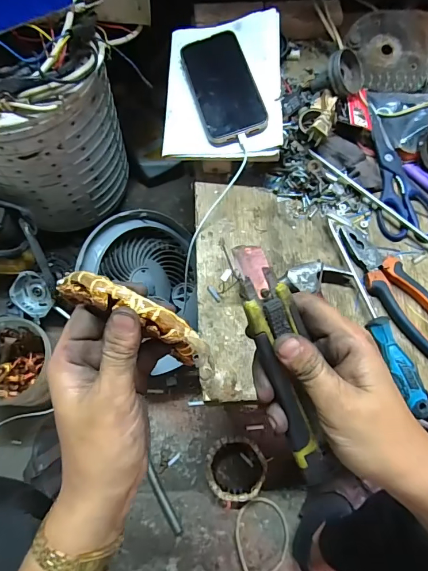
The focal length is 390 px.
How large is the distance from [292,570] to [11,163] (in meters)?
0.801

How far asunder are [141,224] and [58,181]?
6.09 inches

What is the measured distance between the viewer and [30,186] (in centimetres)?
65.6

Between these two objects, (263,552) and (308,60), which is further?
(263,552)

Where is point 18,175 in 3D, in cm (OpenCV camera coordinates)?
(-31.2, -17.6, 62.1)

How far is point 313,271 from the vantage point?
1.514ft

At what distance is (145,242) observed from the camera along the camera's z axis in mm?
709

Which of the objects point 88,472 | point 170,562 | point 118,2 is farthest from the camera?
point 170,562

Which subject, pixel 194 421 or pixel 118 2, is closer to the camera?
pixel 118 2

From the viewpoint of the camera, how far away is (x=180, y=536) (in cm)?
67.0

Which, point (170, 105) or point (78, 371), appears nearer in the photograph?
point (78, 371)

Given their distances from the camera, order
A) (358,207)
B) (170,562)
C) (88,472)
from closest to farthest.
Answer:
(88,472), (358,207), (170,562)

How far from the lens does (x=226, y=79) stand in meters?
0.507

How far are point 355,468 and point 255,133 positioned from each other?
1.301 ft

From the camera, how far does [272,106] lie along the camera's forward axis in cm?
49.4

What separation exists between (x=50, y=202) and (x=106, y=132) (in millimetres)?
164

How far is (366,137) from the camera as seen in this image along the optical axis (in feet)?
1.795

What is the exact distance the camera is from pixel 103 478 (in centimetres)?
20.9

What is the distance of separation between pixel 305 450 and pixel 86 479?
0.135 m

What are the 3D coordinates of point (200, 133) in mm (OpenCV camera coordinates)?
(-18, -197, 505)

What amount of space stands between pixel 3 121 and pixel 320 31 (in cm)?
48.2

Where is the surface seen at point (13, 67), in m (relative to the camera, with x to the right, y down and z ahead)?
(-0.281, -0.305, 0.544)

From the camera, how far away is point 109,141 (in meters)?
0.690
